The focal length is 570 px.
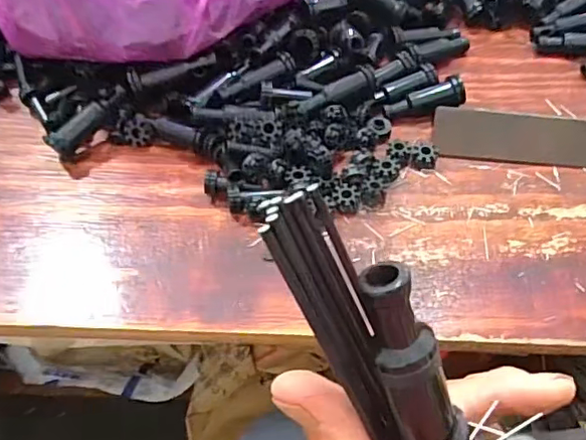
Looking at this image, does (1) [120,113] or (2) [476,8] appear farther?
(2) [476,8]

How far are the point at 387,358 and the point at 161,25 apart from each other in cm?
35.5

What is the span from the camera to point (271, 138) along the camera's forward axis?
16.66 inches

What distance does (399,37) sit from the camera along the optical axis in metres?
0.488

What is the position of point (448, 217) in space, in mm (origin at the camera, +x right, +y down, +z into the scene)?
(110, -1, 392)

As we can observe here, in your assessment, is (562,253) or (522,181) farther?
(522,181)

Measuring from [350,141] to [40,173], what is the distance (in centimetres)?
22.5

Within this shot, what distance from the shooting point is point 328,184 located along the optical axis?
1.327 feet

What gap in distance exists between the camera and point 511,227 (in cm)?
38.3

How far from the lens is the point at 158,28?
0.435 m

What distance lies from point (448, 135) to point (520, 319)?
0.155 meters

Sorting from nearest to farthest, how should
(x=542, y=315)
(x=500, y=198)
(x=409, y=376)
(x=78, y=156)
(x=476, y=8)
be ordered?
(x=409, y=376) → (x=542, y=315) → (x=500, y=198) → (x=78, y=156) → (x=476, y=8)

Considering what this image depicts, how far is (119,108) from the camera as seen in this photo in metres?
0.460

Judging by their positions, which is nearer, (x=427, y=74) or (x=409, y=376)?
(x=409, y=376)

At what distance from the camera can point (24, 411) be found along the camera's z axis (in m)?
1.101

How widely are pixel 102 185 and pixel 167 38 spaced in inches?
4.55

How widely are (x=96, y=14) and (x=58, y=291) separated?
0.191m

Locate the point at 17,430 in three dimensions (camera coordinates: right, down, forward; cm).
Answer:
(-47.6, 37.3, 108.2)

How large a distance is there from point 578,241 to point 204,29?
309mm

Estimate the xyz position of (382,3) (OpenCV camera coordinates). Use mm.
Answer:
(79, -184, 494)

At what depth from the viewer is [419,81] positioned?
45.5 centimetres

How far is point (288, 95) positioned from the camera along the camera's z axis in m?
0.435

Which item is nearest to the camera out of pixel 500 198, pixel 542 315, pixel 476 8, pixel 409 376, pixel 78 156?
pixel 409 376
